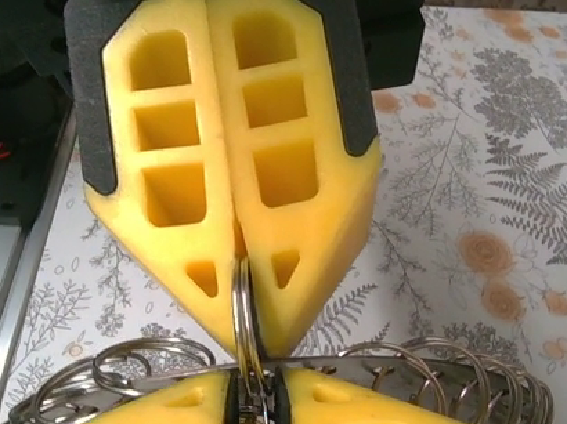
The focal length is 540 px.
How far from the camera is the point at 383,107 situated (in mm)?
509

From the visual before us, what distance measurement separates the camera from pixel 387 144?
47.7 cm

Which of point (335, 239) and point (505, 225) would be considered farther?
point (505, 225)

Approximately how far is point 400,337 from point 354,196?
0.289 meters

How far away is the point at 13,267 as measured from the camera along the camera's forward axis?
14.33 inches

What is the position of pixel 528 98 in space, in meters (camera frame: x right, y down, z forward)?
(0.240, -0.112, 0.539)

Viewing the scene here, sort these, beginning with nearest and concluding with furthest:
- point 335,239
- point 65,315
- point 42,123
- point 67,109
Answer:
1. point 335,239
2. point 65,315
3. point 42,123
4. point 67,109

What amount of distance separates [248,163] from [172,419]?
4.1 centimetres

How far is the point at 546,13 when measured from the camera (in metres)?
0.651

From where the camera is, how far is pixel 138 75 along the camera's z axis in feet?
0.315

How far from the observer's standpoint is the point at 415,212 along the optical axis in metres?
0.429

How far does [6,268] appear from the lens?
36.1 cm

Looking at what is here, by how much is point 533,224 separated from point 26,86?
15.72 inches

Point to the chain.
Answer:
[454,363]

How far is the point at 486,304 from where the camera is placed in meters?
0.381

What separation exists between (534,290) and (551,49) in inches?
13.20

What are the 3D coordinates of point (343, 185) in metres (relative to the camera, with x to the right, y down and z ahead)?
(0.010, -0.004, 0.090)

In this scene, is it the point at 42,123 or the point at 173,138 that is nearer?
the point at 173,138
